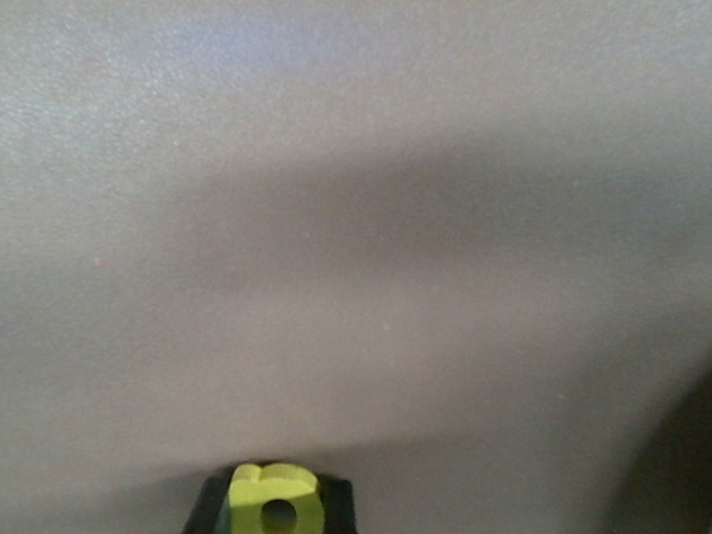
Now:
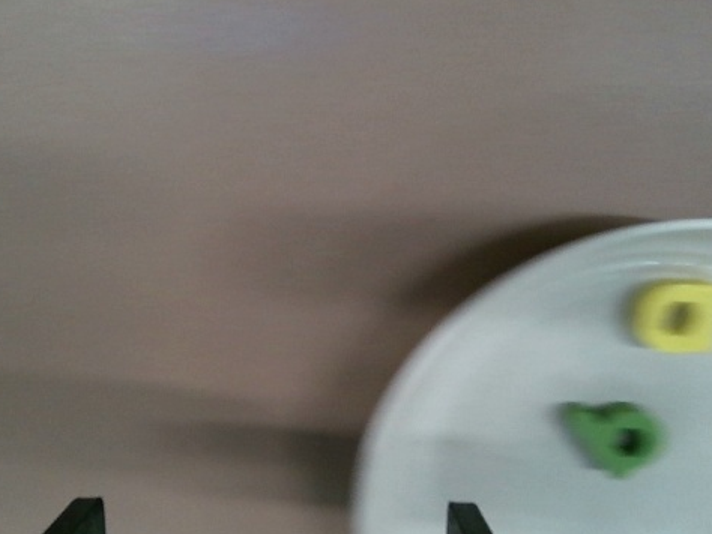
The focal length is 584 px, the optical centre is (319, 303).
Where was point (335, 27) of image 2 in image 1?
[505, 133]
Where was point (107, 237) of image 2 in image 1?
[278, 456]
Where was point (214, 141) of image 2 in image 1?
[384, 311]
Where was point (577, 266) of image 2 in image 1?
out of view
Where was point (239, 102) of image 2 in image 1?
[405, 257]
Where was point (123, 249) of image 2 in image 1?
[302, 464]
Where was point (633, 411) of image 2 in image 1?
out of view
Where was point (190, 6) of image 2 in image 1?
[318, 163]
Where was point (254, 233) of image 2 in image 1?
[458, 402]
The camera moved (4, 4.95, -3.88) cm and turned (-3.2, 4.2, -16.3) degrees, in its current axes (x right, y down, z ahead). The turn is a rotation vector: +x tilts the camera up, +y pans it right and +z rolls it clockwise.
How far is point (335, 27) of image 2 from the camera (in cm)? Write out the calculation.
Match in image 1: (505, 133)
Lens distortion: small
Without the rotation = (505, 133) rotated by (3.2, -4.2, 16.3) degrees = (506, 155)
Parallax in x = 506 - 335 = 171 px
Pixels from centre = 506 - 319 = 187 px
Depth = (focal length * move right - pixels from centre * move ahead) / parallax = (584 * 4 - 187 * (-3.88)) / 171 = (2336 - (-725.56)) / 171 = 3061.56 / 171 = 17.9 cm
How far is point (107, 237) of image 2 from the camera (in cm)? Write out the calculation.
Match in image 1: (278, 456)
Lens distortion: small
Without the rotation = (278, 456) rotated by (3.2, -4.2, 16.3) degrees = (199, 400)
Parallax in y = 400 - 237 = 163 px
Pixels from centre = 400 - 303 = 97 px
Depth = (focal length * move down - pixels from centre * move ahead) / parallax = (584 * 4.95 - 97 * (-3.88)) / 163 = (2890.8 - (-376.36)) / 163 = 3267.16 / 163 = 20.0 cm
